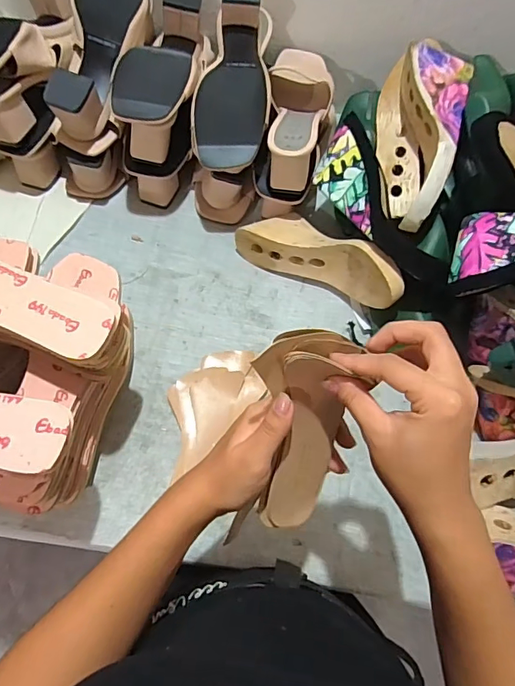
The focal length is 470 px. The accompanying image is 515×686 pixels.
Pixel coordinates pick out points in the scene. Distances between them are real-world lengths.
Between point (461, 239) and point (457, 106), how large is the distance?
0.190 metres

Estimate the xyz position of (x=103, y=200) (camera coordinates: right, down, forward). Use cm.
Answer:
(-22.3, -20.6, 67.9)

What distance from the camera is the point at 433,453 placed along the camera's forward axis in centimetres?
26.5

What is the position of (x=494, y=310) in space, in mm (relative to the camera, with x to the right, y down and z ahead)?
(260, -36, 516)

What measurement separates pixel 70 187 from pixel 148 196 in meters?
0.116

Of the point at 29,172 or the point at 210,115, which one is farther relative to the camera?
the point at 29,172

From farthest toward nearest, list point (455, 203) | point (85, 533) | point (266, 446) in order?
point (455, 203) > point (85, 533) > point (266, 446)

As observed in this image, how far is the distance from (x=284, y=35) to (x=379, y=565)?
2.320 ft

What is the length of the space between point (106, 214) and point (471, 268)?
19.34 inches

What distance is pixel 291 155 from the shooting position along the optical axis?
1.850 feet

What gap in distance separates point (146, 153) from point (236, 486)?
45.5 centimetres

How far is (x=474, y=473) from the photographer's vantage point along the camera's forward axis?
484mm

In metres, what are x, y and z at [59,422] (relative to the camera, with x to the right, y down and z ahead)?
(-0.159, 0.064, 0.377)

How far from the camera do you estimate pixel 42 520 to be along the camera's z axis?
1.703ft

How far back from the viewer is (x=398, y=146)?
627 mm

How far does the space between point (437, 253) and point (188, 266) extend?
0.327 metres

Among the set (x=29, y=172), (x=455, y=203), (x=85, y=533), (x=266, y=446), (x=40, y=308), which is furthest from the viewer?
(x=29, y=172)

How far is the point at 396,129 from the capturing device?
641mm

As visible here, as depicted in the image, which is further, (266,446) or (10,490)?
(10,490)

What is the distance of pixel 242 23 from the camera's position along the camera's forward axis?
0.600m

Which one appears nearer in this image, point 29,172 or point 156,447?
point 156,447

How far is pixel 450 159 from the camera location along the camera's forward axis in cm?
52.8

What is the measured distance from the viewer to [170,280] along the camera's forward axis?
0.640m
